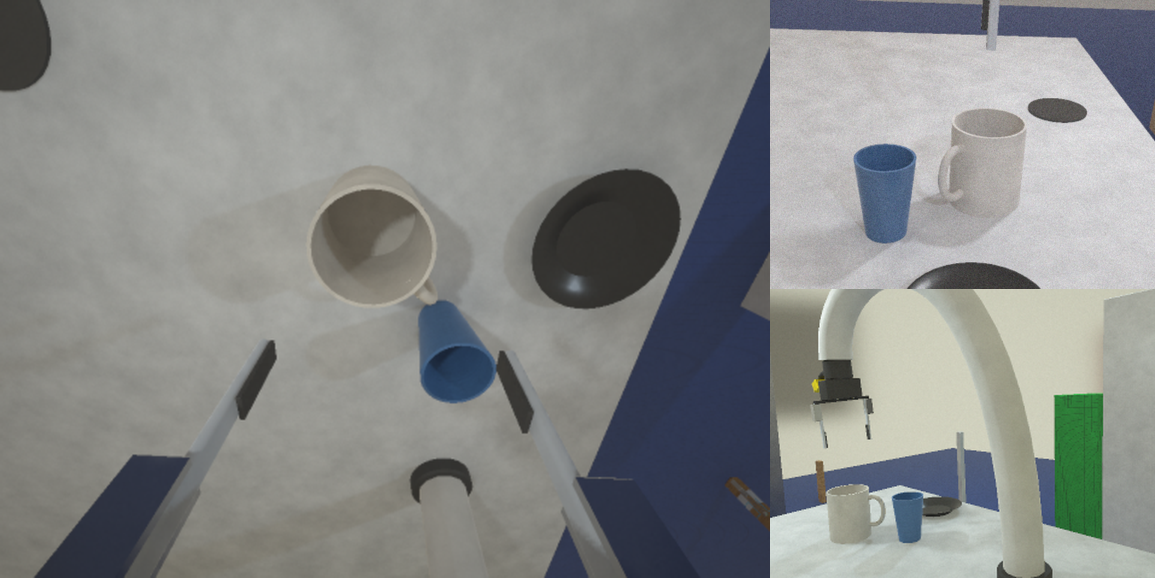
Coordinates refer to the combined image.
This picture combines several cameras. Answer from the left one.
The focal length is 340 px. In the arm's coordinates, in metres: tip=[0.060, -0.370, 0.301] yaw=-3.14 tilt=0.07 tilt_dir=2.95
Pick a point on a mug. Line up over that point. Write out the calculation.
Mug: at (373, 241)
Spot straight below the gripper: (378, 224)
Offset right in the image ≈ -0.004 m
Offset up in the image ≈ -0.018 m
Image right, in the arm's axes = (cos(yaw), sin(yaw)) = (cos(-3.14), sin(-3.14)) = (-1.000, -0.002)
Image up, in the arm's axes = (-sin(yaw), cos(yaw)) = (0.002, -1.000)
Move = offset right × image right + offset up × image up = -0.004 × (-1.000, -0.002) + (-0.018) × (0.002, -1.000) = (0.004, 0.018) m
New position = tip + move = (0.060, -0.370) + (0.004, 0.018) = (0.064, -0.352) m
Distance to move = √(0.004² + 0.018²) = 0.018 m
Lined up before the move (within 0.02 m)? 0.018 < 0.02, so yes
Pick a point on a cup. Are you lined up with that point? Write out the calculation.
Cup: at (456, 363)
Spot straight below the gripper: (378, 224)
Offset right in the image ≈ 0.083 m
Offset up in the image ≈ -0.132 m
Image right, in the arm's axes = (cos(yaw), sin(yaw)) = (cos(-3.14), sin(-3.14)) = (-1.000, -0.002)
Image up, in the arm's axes = (-sin(yaw), cos(yaw)) = (0.002, -1.000)
Move = offset right × image right + offset up × image up = 0.083 × (-1.000, -0.002) + (-0.132) × (0.002, -1.000) = (-0.083, 0.132) m
New position = tip + move = (0.060, -0.370) + (-0.083, 0.132) = (-0.023, -0.238) m
Distance to move = √((-0.083)² + 0.132²) = 0.156 m
Lined up (within 0.02 m)? 0.156 ≥ 0.02, so no
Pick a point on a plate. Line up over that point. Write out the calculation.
Plate: at (607, 238)
Spot straight below the gripper: (378, 224)
Offset right in the image ≈ 0.233 m
Offset up in the image ≈ -0.009 m
Image right, in the arm's axes = (cos(yaw), sin(yaw)) = (cos(-3.14), sin(-3.14)) = (-1.000, -0.002)
Image up, in the arm's axes = (-sin(yaw), cos(yaw)) = (0.002, -1.000)
Move = offset right × image right + offset up × image up = 0.233 × (-1.000, -0.002) + (-0.009) × (0.002, -1.000) = (-0.233, 0.009) m
New position = tip + move = (0.060, -0.370) + (-0.233, 0.009) = (-0.173, -0.361) m
Distance to move = √((-0.233)² + 0.009²) = 0.233 m
Lined up before the move (within 0.02 m)? 0.233 ≥ 0.02, so no
